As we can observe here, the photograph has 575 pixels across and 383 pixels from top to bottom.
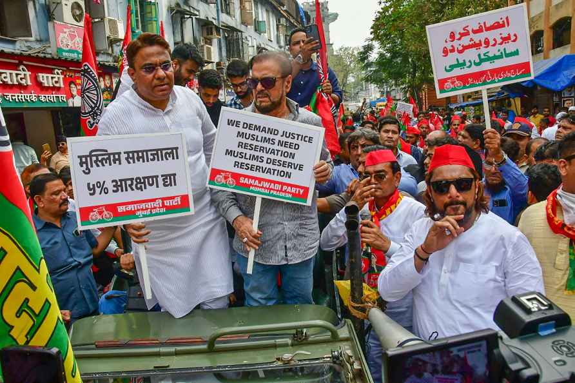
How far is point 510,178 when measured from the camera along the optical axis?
430 cm

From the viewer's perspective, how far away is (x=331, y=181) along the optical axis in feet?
15.9

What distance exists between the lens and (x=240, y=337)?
101 inches

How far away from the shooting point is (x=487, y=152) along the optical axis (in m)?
4.50

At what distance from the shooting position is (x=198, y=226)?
11.0 feet

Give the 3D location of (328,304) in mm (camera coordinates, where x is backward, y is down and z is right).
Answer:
(-3850, 870, 315)

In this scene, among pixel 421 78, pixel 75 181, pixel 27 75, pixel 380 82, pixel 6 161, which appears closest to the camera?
pixel 6 161

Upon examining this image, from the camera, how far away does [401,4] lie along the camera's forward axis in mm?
26234

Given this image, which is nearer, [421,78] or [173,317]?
[173,317]

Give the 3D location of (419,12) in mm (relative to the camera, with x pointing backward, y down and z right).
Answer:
(-23766, -8490, 6287)

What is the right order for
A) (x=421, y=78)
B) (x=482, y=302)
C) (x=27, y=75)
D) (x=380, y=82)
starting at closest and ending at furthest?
1. (x=482, y=302)
2. (x=27, y=75)
3. (x=421, y=78)
4. (x=380, y=82)

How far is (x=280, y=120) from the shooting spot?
3.14 metres

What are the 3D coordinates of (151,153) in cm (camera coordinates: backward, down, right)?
(-305, -23, -83)

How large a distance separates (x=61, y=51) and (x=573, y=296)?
44.6 feet

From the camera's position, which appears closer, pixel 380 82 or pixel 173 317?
pixel 173 317

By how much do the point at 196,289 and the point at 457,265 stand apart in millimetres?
1698

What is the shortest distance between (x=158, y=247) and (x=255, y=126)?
1030 millimetres

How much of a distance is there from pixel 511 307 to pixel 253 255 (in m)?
2.06

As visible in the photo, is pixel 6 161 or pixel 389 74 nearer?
pixel 6 161

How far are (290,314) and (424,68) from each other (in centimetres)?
2642

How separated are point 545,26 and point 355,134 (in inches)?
989

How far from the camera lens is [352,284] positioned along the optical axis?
2494 millimetres

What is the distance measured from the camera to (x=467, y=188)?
2.54 meters
